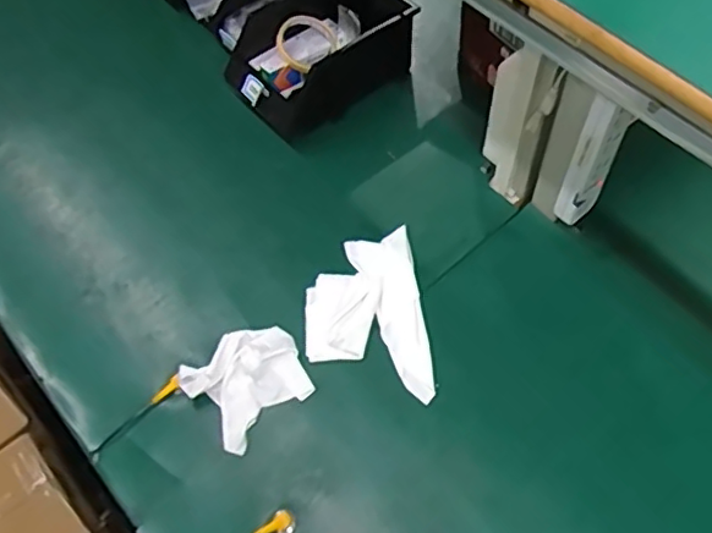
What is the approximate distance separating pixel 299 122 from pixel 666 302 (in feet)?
1.840

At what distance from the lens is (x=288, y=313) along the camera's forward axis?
2.744 ft

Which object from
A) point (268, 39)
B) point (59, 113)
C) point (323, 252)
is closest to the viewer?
point (323, 252)

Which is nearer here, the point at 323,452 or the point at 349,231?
the point at 323,452

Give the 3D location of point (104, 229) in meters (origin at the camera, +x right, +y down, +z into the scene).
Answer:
(-0.335, -0.054, 0.967)

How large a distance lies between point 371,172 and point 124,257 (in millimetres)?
341

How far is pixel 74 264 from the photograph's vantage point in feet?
3.000

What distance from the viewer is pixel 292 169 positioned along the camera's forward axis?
37.83 inches

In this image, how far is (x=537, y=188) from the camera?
0.857 meters

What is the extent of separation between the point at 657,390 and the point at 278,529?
1.422 feet

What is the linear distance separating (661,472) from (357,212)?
472 millimetres

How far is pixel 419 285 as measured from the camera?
2.796 ft

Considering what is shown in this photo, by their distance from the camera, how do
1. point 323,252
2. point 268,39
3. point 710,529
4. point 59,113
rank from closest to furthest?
point 710,529, point 323,252, point 268,39, point 59,113

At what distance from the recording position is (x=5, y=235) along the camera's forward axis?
100.7 centimetres

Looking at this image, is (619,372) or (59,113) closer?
(619,372)

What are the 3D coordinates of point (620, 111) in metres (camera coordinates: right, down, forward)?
(0.272, -0.158, 0.663)

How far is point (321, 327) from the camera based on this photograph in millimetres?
819

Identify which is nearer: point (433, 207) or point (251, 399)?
point (251, 399)

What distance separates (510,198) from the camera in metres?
0.914

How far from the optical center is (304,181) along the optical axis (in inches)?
37.39

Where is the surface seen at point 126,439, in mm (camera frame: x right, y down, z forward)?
(-243, 183, 793)

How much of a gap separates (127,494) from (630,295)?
1.986 feet

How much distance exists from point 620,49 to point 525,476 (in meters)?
0.482
